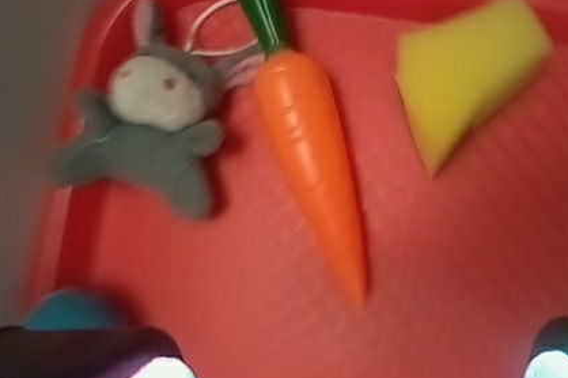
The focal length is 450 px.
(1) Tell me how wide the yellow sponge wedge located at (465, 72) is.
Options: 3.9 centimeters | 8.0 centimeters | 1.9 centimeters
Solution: 3.9 centimeters
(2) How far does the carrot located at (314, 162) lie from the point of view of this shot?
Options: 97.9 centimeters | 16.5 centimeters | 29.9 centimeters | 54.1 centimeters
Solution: 16.5 centimeters
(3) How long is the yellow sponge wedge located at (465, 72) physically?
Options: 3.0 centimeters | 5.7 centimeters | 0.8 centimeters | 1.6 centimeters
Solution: 5.7 centimeters
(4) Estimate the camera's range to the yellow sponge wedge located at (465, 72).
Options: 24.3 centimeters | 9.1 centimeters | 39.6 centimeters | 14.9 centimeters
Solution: 14.9 centimeters
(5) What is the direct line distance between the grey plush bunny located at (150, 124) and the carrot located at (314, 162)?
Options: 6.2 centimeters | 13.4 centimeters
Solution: 6.2 centimeters
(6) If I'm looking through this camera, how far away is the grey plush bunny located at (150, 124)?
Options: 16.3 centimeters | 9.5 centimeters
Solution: 16.3 centimeters
